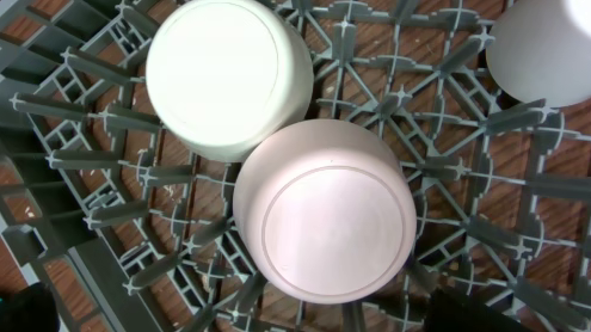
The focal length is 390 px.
**Would a 10 centimetres advance of the TCP along its approach vector fall short of the grey dish rack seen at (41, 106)? (yes/no)**
yes

**Give the horizontal offset in the image from the fingertips to the grey dish rack.**
left 15.4 centimetres

